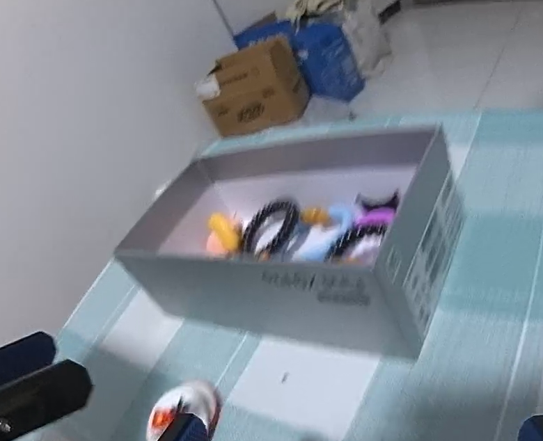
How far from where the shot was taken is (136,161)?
3.850ft

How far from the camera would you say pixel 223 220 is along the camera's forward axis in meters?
0.292

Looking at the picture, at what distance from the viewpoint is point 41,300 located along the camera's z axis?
3.196ft

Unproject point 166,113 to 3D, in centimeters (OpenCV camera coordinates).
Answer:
(-32.1, -32.2, 123.2)

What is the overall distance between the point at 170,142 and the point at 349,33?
0.729 m

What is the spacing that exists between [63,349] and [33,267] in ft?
2.507

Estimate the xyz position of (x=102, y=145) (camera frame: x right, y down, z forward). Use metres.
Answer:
(-0.460, -0.215, 1.090)

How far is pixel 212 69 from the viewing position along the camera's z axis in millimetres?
1345

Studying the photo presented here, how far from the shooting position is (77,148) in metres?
1.038

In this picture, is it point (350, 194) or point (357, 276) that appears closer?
point (357, 276)

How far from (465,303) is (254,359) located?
0.367 ft

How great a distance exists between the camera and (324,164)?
252 mm

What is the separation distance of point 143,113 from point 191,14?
0.369 metres

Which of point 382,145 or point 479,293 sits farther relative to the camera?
point 382,145

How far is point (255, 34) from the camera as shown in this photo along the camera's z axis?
4.439 feet

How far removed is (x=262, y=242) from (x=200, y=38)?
3.913 feet

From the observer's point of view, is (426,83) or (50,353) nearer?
(50,353)

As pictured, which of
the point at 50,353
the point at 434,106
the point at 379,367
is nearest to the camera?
the point at 379,367

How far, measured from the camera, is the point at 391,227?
0.151m

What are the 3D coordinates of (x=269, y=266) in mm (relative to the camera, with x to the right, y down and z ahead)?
(-1, 18, 172)

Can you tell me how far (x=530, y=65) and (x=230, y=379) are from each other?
1.467 m

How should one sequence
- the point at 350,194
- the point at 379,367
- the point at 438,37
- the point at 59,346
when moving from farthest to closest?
the point at 438,37 > the point at 59,346 > the point at 350,194 > the point at 379,367

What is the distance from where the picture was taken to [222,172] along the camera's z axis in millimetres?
305
